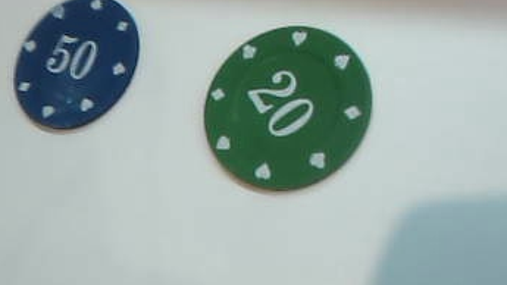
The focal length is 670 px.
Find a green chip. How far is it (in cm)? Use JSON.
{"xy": [288, 100], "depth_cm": 14.6}
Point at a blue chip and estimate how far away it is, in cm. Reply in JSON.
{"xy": [77, 62], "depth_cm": 17.5}
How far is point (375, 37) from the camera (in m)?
0.14
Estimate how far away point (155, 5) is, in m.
0.17
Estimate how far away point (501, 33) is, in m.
0.13
